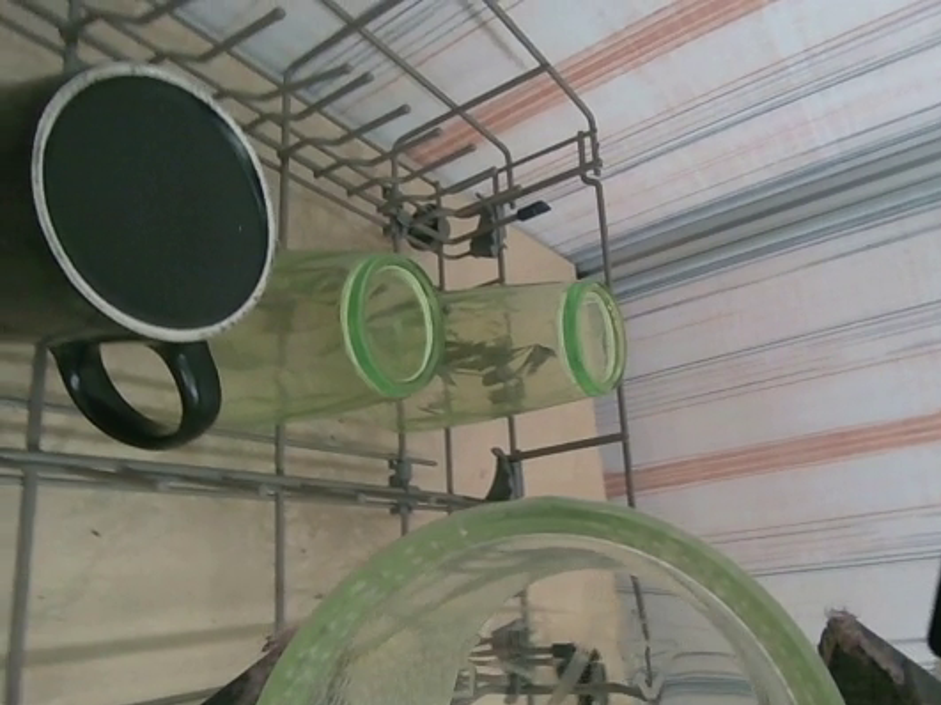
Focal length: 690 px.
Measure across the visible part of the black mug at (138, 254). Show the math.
True span ≈ 12.9 cm
Edge pixels: (138, 64), (138, 445)
Span in the image = 445 - 64 = 381 px
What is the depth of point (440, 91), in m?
0.50
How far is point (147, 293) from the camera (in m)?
0.20
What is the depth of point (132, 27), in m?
0.36
